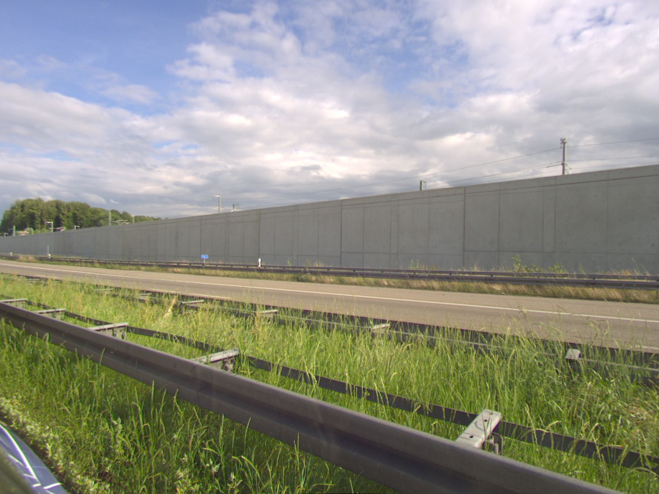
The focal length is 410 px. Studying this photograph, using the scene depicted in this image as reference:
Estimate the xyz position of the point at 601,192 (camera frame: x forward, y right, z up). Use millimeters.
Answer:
(20293, 13757, 2655)

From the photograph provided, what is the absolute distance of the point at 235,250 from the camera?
40793mm

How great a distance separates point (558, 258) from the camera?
21548 millimetres

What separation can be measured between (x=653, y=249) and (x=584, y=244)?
2.87m

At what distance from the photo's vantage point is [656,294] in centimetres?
1421

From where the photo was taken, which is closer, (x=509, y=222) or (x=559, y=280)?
(x=559, y=280)

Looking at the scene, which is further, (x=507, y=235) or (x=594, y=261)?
(x=507, y=235)

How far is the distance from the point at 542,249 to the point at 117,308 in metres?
21.3

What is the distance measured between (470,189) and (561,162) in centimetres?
2122

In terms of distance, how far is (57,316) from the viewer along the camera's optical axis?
5.66m

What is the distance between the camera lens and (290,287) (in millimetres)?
21626

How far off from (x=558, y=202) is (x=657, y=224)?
14.6ft

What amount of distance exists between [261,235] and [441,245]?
18082 mm

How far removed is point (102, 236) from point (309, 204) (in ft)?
142

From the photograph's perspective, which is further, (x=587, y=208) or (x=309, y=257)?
(x=309, y=257)

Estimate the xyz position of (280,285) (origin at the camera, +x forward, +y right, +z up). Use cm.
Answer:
(2328, -274, -209)

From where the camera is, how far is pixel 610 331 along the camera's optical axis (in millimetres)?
8441

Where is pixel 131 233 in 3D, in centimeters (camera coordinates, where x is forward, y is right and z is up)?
(5662, -2669, 177)

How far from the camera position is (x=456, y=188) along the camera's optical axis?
2542cm

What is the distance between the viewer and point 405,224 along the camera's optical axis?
2794 centimetres

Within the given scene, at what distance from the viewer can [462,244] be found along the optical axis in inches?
991

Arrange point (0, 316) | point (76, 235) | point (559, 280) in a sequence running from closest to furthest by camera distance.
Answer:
1. point (0, 316)
2. point (559, 280)
3. point (76, 235)

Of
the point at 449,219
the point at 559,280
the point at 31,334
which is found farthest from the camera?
the point at 449,219
